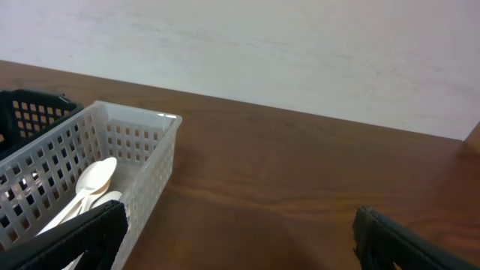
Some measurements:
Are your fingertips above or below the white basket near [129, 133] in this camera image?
Below.
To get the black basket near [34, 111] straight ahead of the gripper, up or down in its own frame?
Down.
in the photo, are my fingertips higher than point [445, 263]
Yes.
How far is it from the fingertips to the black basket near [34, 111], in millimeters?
Roughly 378 millimeters.
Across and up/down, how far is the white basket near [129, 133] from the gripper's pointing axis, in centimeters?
15.1 centimeters left; 6.7 centimeters down.
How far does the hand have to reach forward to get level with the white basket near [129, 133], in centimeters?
Roughly 23.1 centimeters.
